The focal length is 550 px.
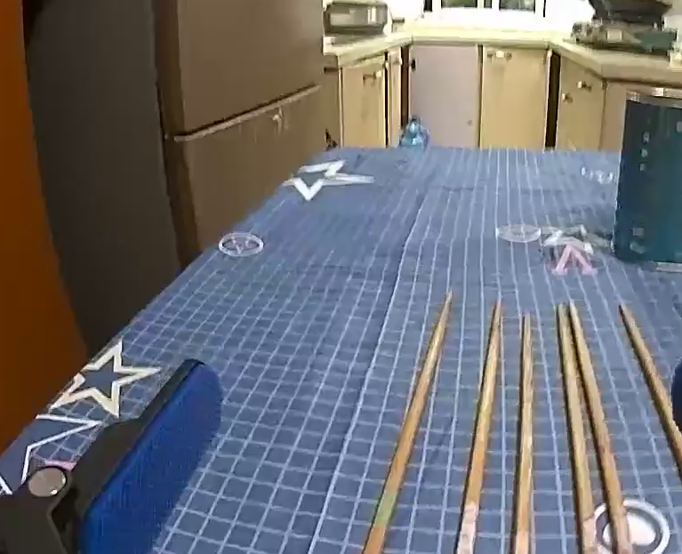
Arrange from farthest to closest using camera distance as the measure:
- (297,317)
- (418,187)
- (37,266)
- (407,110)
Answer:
(407,110) > (37,266) > (418,187) > (297,317)

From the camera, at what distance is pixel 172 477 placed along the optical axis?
98mm

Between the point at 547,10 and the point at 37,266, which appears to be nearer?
the point at 37,266

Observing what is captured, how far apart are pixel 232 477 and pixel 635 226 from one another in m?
0.362

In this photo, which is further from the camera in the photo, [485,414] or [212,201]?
[212,201]

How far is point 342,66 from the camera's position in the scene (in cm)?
166.1

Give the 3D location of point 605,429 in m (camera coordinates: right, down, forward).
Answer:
(0.130, 0.081, 0.248)

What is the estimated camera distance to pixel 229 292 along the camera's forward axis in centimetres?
42.5

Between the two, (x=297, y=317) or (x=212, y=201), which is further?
(x=212, y=201)

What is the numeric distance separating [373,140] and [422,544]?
200.5 cm

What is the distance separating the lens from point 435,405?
29.1 cm

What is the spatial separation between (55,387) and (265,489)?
0.787 m

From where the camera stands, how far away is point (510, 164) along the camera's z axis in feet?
2.319

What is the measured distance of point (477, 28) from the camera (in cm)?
290.5

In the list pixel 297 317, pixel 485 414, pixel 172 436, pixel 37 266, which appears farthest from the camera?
pixel 37 266

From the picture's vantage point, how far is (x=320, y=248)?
1.610 feet

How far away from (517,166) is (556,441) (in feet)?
1.691

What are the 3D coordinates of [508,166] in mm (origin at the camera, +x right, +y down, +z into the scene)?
(223, -147, 698)

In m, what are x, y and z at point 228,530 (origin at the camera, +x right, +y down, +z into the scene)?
(-0.054, 0.114, 0.225)

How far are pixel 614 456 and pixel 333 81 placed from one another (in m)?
1.575

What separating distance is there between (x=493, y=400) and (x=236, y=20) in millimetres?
788

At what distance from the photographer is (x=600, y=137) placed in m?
1.521

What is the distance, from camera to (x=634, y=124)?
0.379 m
